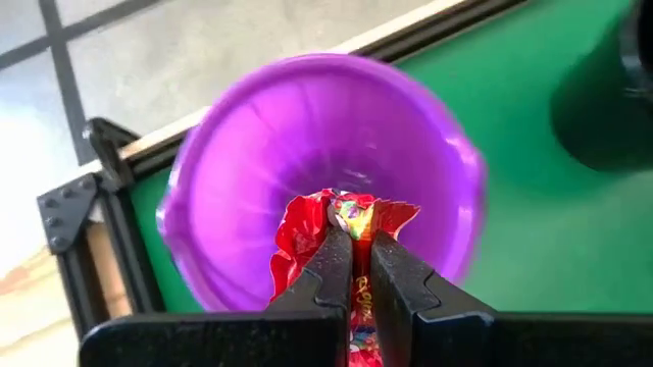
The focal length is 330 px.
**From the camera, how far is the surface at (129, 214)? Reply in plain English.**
From the lens, the surface at (129, 214) is about 318 millimetres away.

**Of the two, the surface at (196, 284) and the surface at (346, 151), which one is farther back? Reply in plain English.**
Of the two, the surface at (196, 284) and the surface at (346, 151), the farther is the surface at (346, 151).

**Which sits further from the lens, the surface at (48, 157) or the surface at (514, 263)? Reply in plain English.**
Between the surface at (514, 263) and the surface at (48, 157), the object deeper in the scene is the surface at (48, 157).

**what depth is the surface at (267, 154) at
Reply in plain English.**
The z-distance from the camera to the surface at (267, 154) is 254 millimetres.

